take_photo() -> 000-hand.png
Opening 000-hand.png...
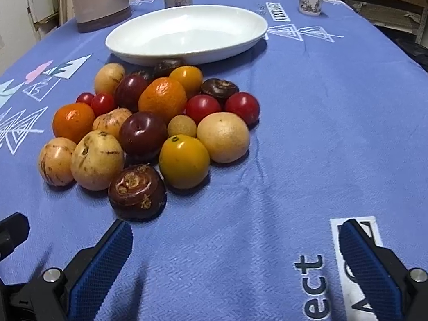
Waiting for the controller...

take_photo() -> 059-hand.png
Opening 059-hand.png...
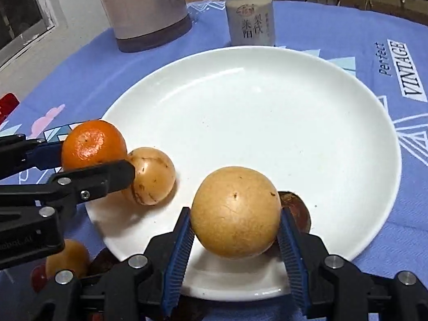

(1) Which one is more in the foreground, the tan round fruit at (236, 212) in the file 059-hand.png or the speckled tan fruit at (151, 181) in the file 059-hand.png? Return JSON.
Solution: {"value": "tan round fruit"}
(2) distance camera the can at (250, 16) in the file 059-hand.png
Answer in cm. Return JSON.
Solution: {"value_cm": 29.0}
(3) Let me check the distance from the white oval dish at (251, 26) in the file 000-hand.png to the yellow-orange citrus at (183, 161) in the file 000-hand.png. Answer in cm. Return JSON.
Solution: {"value_cm": 31.9}
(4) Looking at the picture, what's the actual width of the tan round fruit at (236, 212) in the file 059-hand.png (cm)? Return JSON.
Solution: {"value_cm": 3.9}
